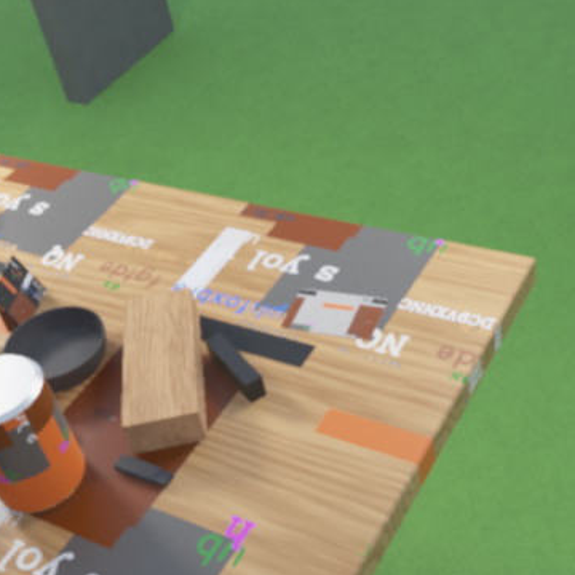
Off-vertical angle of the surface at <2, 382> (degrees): 90
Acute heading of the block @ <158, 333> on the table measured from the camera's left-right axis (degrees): 84
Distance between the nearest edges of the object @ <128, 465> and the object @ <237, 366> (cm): 9.3
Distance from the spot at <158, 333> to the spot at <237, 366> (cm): 8.3
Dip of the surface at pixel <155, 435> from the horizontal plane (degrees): 90
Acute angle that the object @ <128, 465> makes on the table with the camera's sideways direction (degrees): 29
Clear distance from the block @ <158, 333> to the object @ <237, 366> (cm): 0.8
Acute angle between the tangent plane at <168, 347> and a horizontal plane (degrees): 0
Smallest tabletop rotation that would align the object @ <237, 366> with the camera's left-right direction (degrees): 57
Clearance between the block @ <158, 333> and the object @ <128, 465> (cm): 0.7
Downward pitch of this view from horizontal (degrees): 39
